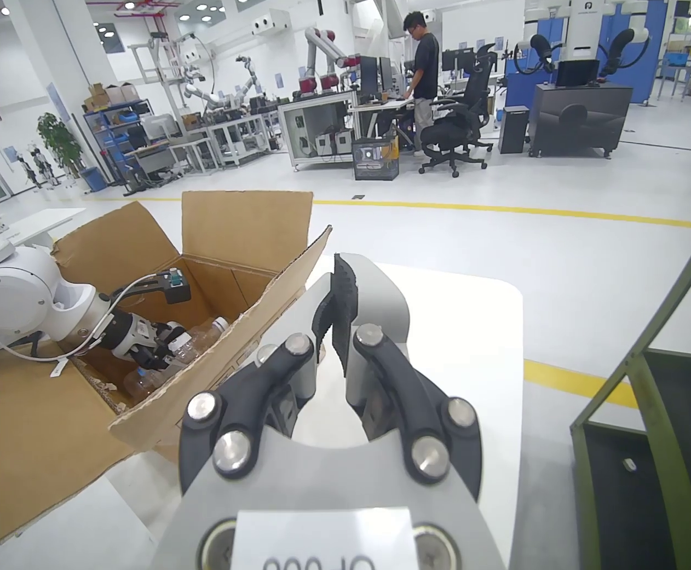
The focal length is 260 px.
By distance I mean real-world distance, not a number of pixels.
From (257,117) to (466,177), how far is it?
3.80 meters

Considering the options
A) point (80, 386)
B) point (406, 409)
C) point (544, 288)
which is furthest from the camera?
point (544, 288)

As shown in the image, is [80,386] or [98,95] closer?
[80,386]

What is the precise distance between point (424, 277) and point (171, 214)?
11.563 feet

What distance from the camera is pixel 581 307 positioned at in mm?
1183

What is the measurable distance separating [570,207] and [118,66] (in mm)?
7751

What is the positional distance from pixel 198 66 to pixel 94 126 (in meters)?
2.37

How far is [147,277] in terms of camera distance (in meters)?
0.37

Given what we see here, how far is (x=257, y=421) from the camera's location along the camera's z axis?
0.06 meters

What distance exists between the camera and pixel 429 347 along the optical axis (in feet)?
1.42

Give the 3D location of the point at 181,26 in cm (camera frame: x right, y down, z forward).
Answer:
(-360.7, -569.8, 497.6)

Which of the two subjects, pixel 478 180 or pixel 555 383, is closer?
pixel 555 383

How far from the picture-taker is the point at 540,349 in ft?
3.48

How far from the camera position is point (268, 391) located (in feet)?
0.24

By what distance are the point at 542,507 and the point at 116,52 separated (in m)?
8.27

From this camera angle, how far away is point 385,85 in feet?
9.73

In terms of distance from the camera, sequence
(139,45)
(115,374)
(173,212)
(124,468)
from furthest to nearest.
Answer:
(139,45)
(173,212)
(115,374)
(124,468)

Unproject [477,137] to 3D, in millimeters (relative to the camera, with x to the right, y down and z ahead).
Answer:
(1337, -1505, 2586)

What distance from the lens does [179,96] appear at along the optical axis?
4.78 metres

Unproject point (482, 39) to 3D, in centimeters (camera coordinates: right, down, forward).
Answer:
(227.3, -405.5, 393.6)

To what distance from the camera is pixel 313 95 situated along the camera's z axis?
10.445 ft

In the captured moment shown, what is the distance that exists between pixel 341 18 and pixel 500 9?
8.886ft

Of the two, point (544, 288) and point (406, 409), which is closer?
point (406, 409)
